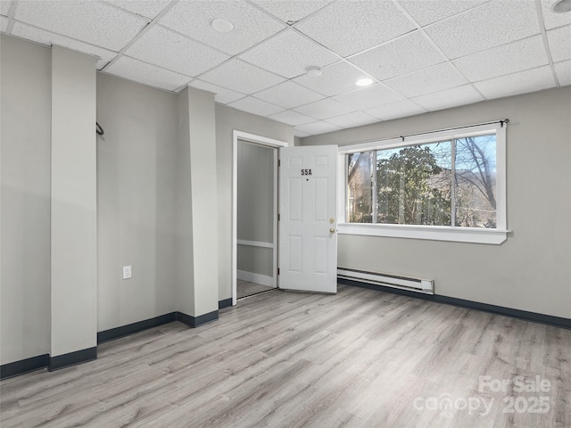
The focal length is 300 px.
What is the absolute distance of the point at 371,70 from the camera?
2.78m

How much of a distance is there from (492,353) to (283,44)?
313 cm

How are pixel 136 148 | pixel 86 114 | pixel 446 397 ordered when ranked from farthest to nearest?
pixel 136 148 → pixel 86 114 → pixel 446 397

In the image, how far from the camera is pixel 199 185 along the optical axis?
3.22 metres

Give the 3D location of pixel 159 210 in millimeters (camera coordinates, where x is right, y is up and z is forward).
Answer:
(-1351, 33, 3209)

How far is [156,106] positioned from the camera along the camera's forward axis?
3174mm

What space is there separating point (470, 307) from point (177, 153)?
3.99 m

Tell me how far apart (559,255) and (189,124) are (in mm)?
4150

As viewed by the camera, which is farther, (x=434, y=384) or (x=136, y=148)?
(x=136, y=148)

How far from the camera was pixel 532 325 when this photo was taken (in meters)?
3.21

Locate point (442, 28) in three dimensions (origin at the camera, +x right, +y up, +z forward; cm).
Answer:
(111, 130, 211)

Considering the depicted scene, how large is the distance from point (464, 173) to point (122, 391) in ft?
14.2

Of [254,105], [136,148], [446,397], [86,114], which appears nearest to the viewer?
[446,397]

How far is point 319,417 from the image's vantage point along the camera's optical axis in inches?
71.2

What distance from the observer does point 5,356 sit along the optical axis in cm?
221

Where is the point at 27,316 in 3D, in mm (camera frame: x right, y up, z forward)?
(-1983, -784, 2303)

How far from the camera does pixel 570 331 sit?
3.06 metres

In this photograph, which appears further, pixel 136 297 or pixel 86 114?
pixel 136 297

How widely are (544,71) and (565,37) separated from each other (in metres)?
0.69

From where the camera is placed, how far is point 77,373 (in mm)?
2291

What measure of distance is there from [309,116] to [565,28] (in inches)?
105

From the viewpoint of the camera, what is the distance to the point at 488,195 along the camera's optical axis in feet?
12.3

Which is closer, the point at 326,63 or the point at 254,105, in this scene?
the point at 326,63
